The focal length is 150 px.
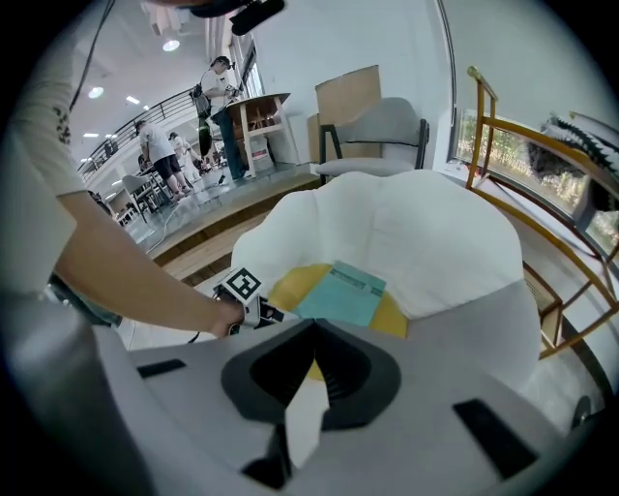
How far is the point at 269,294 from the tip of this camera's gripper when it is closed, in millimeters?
342

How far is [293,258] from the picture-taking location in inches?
19.15

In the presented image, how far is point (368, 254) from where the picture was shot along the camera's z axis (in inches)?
18.64

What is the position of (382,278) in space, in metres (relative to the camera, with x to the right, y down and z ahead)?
(0.214, 0.095, 0.432)

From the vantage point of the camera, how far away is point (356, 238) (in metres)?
0.481

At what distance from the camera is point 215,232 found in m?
0.993

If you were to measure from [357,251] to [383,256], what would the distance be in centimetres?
9.0

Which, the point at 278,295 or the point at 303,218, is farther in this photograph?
the point at 303,218

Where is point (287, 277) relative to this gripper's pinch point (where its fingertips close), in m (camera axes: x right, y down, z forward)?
(-0.077, 0.040, 0.346)

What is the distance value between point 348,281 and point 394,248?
16.7 cm

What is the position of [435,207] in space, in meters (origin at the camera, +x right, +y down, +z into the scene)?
(0.320, -0.107, 0.314)

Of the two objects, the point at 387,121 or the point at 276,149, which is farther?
the point at 276,149

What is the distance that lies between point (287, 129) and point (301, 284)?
1474 millimetres

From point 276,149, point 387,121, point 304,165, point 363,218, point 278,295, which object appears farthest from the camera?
point 276,149

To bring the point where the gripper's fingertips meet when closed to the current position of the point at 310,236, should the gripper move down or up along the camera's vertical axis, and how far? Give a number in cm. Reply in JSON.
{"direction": "up", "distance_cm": 9.3}

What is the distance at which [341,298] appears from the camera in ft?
1.209

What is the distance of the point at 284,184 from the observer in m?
1.260

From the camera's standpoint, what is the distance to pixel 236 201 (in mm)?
1163

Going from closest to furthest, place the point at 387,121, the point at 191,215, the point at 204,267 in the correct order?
the point at 387,121 → the point at 204,267 → the point at 191,215

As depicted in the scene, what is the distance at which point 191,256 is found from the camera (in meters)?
0.875

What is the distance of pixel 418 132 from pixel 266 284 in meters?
0.890

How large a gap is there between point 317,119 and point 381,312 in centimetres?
150.7

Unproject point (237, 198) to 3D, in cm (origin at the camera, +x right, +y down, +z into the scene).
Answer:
(-72.2, -47.0, 123.9)

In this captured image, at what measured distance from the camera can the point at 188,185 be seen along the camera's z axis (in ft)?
6.812

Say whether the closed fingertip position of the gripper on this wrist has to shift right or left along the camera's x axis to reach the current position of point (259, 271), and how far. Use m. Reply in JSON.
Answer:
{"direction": "left", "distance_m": 0.165}

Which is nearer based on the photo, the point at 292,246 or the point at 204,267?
the point at 292,246

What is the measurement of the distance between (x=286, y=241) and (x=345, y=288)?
244mm
